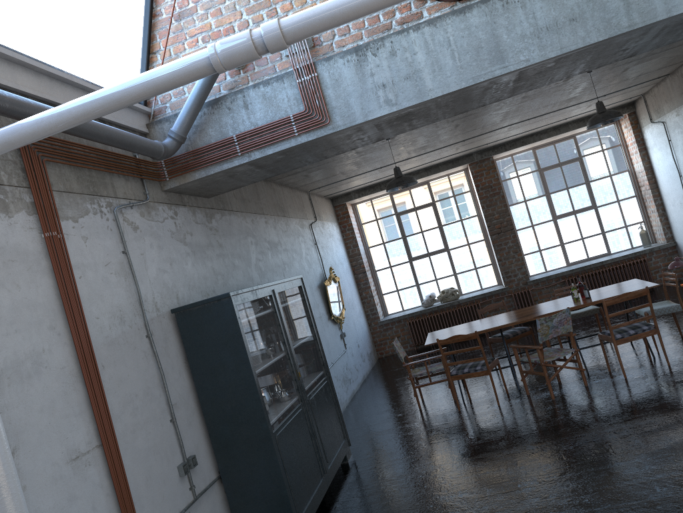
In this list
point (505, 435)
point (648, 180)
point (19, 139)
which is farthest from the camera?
point (648, 180)

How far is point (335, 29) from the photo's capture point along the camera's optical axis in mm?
5428

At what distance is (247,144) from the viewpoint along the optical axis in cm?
552

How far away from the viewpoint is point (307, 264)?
33.3 ft

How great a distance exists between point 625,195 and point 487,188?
316cm

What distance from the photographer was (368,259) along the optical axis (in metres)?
14.5

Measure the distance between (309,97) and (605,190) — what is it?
10232 millimetres

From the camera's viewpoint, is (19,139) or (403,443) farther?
(403,443)

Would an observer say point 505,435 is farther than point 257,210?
No

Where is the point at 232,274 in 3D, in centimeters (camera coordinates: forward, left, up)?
(680, 125, -20)

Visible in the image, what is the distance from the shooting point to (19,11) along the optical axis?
4.15 meters

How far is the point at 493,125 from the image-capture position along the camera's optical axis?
10.3 m

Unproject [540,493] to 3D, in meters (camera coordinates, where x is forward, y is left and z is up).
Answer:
(4.82, -1.62, -1.93)

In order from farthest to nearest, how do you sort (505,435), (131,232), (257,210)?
(257,210), (505,435), (131,232)

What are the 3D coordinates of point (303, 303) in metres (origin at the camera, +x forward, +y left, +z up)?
(7.17, 0.47, -0.57)

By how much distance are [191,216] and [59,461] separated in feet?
10.4

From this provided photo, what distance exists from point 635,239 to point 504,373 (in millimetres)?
6397

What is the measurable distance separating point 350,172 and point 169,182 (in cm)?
555

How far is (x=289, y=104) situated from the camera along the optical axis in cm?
543

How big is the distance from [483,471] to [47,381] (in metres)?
3.94

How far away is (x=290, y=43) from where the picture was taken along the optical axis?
2.17m

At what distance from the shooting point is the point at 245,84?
5615mm

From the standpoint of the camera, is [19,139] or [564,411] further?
[564,411]
